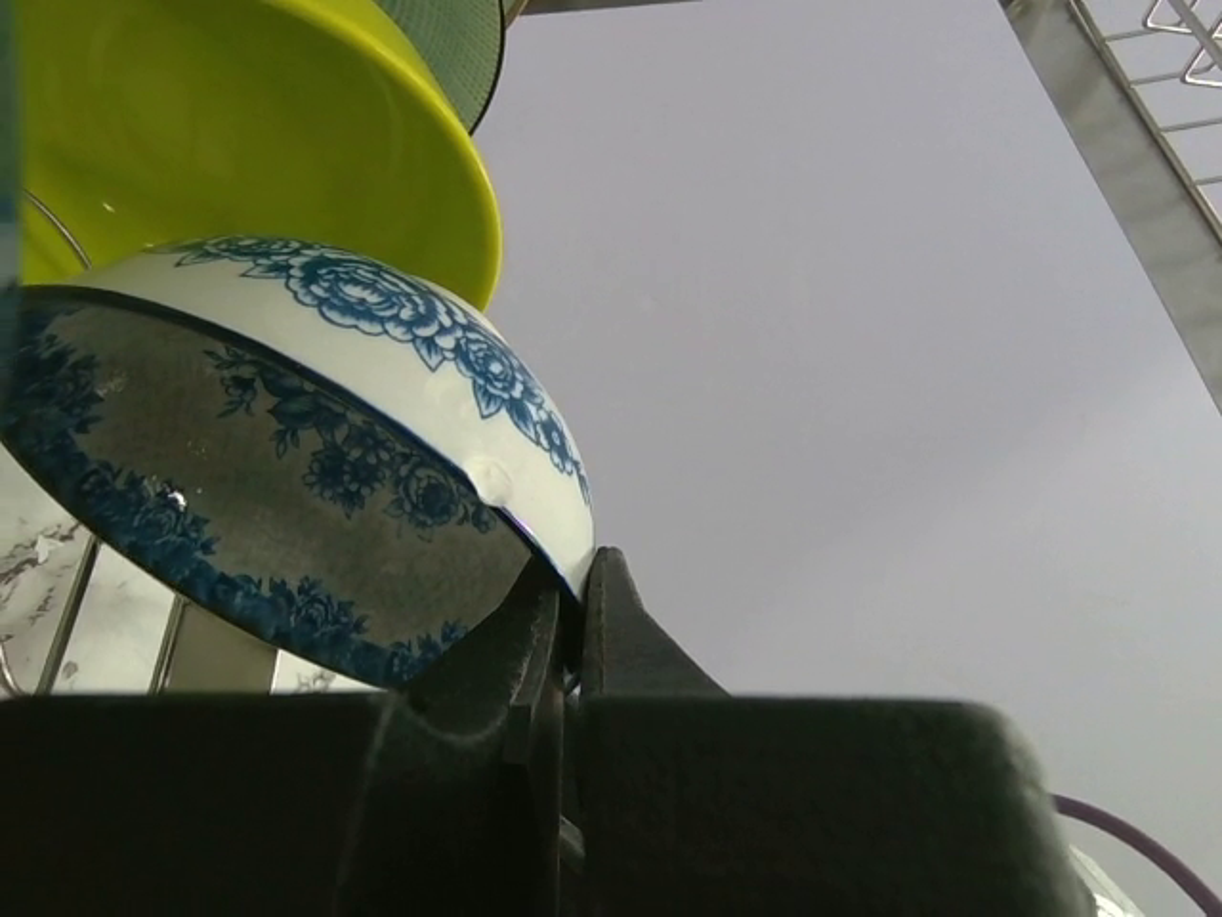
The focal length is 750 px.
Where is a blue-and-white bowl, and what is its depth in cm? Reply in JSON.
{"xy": [281, 421], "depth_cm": 16.0}
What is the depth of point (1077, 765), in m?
0.636
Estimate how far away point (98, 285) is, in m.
0.099
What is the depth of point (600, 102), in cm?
59.4
